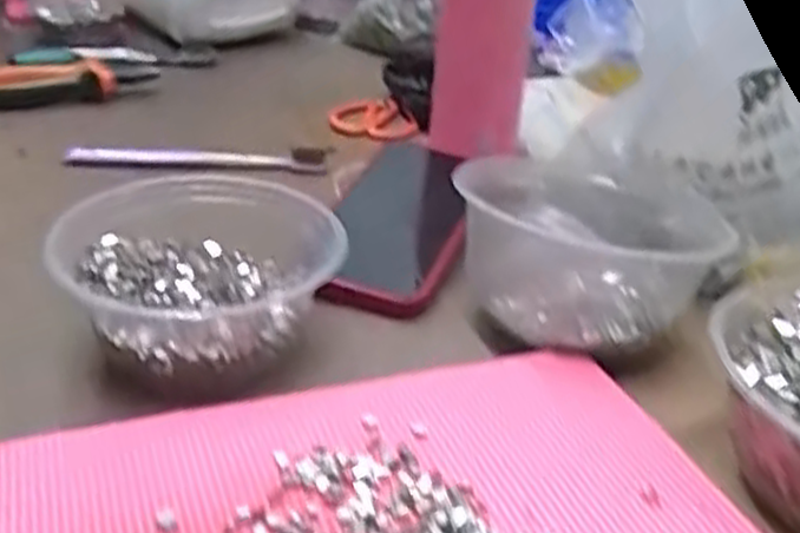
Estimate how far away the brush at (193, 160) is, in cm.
64.9
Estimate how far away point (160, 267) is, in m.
0.425
